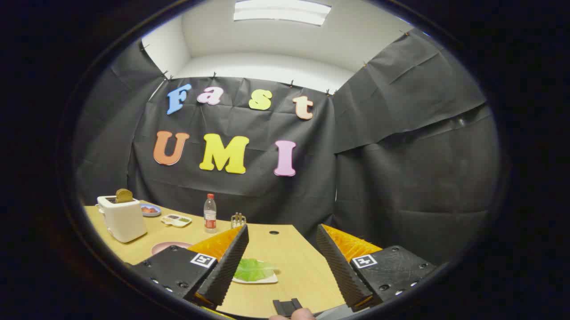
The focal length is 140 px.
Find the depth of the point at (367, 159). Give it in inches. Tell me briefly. Roughly 32.8 inches from the viewpoint.
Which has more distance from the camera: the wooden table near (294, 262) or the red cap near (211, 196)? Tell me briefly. My answer is the red cap.
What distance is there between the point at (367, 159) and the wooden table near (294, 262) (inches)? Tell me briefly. 31.1 inches or so.
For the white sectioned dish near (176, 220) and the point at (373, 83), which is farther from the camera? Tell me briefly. Probably the point at (373, 83).
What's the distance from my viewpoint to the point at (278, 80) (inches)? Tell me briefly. About 49.6 inches.
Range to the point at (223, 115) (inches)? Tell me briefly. The camera is 40.8 inches from the point at (223, 115).
